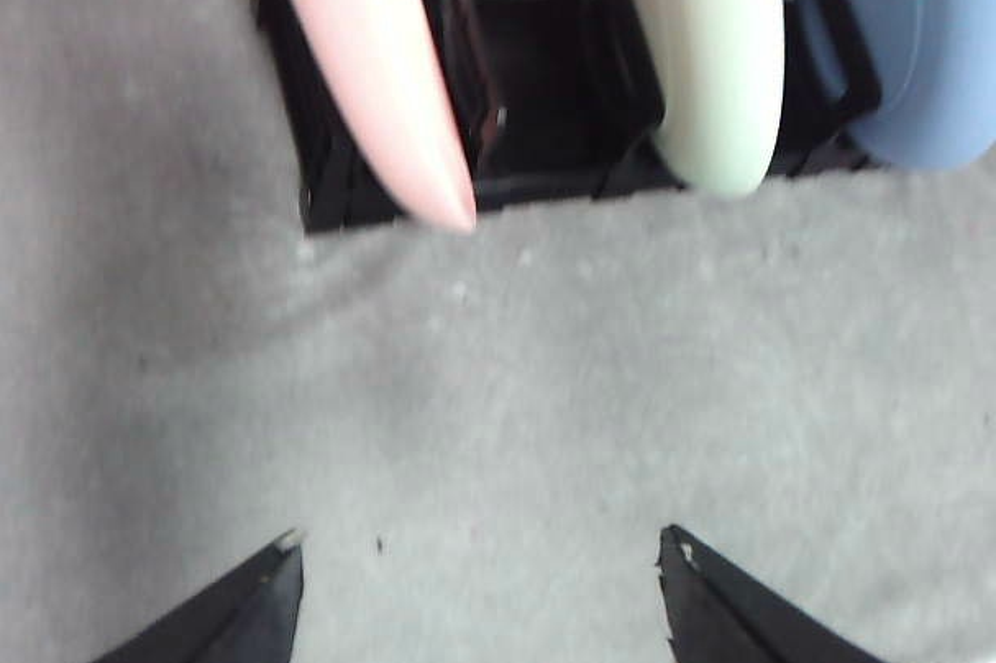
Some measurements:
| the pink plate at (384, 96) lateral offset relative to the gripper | 0.032 m to the left |
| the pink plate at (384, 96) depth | 0.237 m |
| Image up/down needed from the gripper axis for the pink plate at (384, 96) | up |
